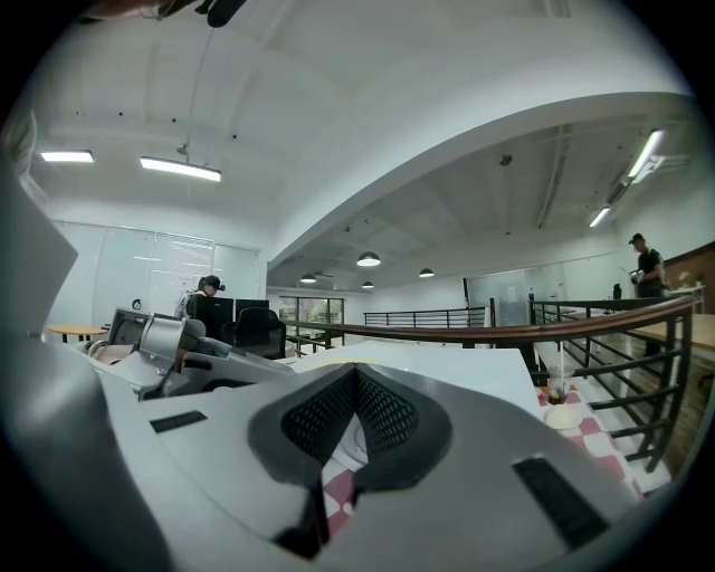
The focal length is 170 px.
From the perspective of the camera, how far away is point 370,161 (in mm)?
1336

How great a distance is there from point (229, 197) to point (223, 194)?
0.123 meters

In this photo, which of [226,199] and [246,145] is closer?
[246,145]

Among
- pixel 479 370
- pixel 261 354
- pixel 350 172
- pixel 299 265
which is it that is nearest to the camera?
pixel 479 370

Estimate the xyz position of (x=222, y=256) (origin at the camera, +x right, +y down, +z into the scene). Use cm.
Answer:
(-253.8, -53.5, 263.0)

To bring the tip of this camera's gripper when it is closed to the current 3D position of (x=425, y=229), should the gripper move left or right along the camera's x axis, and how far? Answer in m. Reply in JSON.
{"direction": "right", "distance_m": 1.766}

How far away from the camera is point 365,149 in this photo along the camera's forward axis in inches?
55.39

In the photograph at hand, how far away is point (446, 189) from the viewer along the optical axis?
2.742 metres

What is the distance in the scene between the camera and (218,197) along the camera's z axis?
252.7 cm

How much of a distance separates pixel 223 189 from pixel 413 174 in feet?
11.649

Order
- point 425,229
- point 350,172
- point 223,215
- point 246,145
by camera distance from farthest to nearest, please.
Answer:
point 425,229 > point 223,215 > point 246,145 > point 350,172

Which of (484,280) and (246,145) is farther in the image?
(484,280)

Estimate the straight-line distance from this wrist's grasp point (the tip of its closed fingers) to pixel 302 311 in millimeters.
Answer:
5645

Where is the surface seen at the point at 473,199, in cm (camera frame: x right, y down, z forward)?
(235.1, -177.0, 288.4)

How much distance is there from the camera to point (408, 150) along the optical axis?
103.6 cm

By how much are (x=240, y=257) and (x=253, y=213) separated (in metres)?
0.945

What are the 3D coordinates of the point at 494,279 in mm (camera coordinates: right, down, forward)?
(3886, -150, 4107)

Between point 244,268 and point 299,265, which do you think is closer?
point 244,268

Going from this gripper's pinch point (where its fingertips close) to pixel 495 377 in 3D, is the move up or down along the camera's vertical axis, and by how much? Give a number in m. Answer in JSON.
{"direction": "down", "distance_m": 0.080}

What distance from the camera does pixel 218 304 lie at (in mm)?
1225

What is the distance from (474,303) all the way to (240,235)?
6.181 metres

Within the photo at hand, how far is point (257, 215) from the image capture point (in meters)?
3.050

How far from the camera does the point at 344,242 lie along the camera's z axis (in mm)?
4710

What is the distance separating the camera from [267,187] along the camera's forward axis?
117.25 inches

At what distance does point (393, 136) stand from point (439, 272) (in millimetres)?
4646

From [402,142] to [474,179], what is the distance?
2.249 m

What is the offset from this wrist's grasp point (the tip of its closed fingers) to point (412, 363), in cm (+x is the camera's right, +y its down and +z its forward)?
(11.2, 10.1, 19.9)
